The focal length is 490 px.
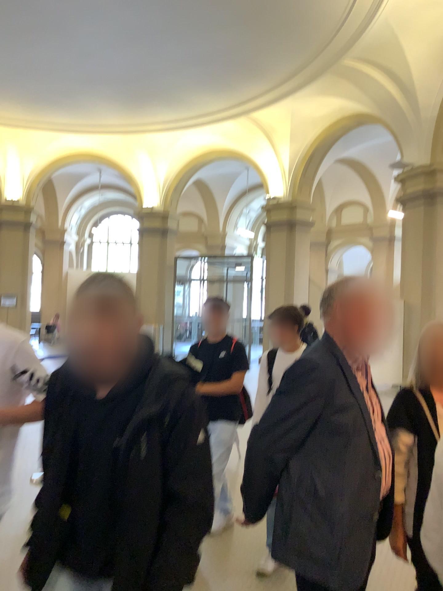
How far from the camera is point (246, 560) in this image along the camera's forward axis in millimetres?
3215

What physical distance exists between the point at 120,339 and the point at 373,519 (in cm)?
102

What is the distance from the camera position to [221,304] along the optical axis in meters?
3.54

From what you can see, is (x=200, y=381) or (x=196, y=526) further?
(x=200, y=381)

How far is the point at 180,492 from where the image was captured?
135 cm

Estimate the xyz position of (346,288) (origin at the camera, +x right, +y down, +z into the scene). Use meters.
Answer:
(0.43, -0.02, 1.71)

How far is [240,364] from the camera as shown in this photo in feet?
11.4

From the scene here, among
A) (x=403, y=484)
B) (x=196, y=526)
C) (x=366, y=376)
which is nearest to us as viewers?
(x=196, y=526)

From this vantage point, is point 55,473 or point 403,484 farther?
point 403,484

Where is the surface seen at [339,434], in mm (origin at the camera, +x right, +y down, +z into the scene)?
(378, 454, 1593)

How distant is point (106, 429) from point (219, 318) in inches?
86.4

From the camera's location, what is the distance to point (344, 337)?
5.58 feet

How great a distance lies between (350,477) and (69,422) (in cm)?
89

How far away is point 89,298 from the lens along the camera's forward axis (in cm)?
123

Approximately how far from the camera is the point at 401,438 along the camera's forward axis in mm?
2039

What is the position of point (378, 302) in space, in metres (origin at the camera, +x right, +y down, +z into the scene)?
(0.55, 0.03, 1.73)

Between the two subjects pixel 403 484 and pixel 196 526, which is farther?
pixel 403 484

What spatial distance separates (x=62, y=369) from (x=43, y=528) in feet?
1.39

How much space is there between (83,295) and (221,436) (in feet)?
8.10

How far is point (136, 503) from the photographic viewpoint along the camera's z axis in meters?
1.31

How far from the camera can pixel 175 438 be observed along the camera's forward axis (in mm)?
1356

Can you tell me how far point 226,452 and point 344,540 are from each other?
2.07 metres

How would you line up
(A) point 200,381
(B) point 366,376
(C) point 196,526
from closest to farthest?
1. (C) point 196,526
2. (B) point 366,376
3. (A) point 200,381
